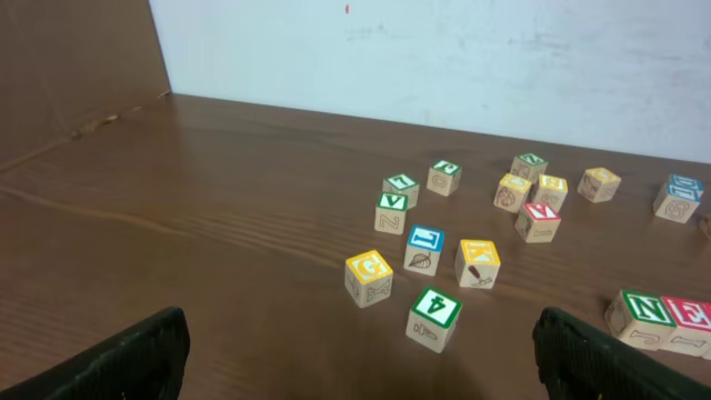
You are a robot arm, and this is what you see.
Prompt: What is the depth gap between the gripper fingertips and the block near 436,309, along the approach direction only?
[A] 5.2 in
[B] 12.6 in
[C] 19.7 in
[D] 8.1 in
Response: A

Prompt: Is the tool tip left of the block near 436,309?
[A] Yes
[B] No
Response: A

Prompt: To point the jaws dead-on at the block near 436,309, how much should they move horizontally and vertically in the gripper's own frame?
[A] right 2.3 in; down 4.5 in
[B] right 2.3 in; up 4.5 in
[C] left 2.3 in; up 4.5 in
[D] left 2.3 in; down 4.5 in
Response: A

